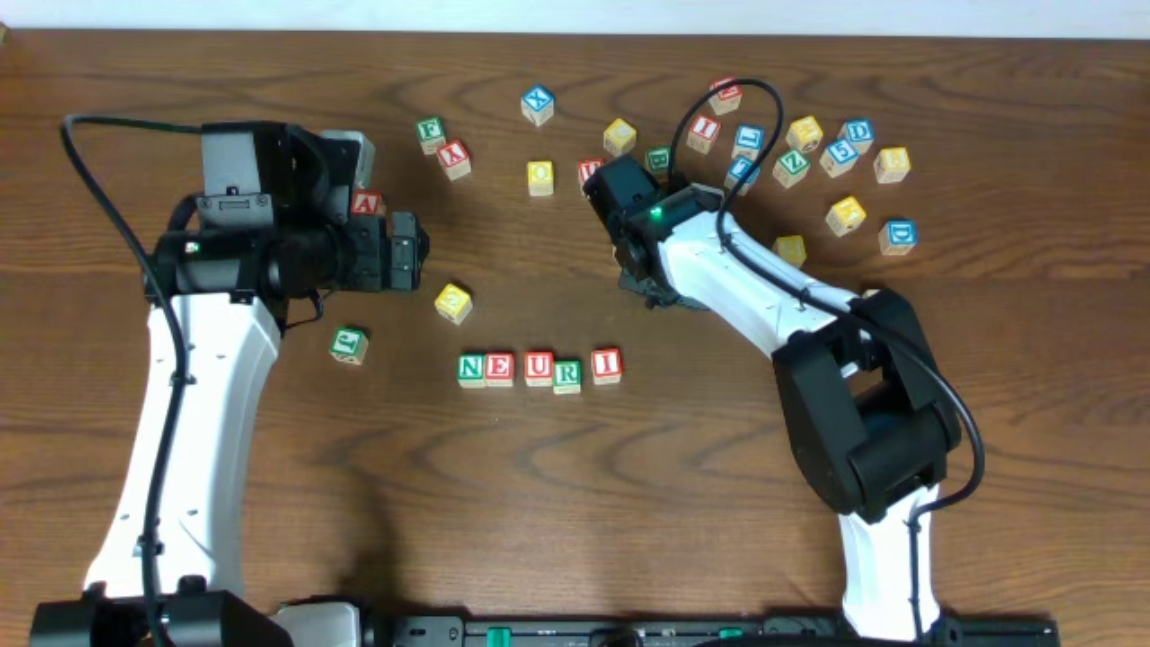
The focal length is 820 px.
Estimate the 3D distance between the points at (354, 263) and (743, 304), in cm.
31.6
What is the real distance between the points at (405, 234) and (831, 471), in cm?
38.7
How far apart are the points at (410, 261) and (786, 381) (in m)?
0.330
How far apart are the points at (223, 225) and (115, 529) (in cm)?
22.3
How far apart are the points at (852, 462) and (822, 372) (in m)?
0.065
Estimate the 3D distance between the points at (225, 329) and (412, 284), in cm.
22.9
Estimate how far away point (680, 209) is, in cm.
68.3
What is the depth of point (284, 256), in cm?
53.1
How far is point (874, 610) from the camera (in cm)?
64.8
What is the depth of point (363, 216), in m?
0.666
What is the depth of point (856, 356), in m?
0.553
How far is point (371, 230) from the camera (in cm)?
66.7
